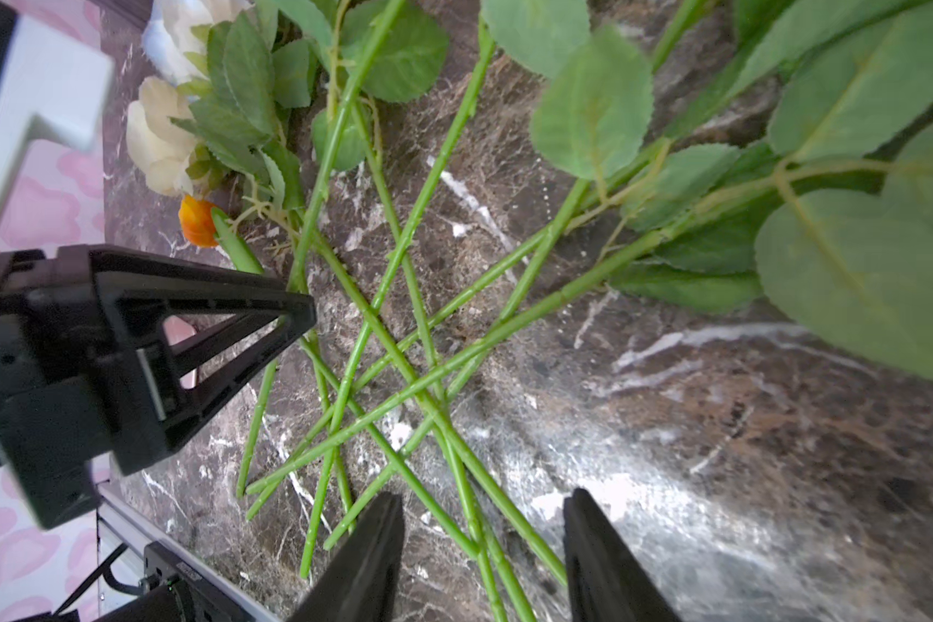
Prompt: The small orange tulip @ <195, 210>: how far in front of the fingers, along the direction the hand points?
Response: 21.9 centimeters

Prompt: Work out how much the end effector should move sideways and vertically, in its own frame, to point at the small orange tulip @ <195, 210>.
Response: Left 22.1 centimeters / up 2.1 centimeters

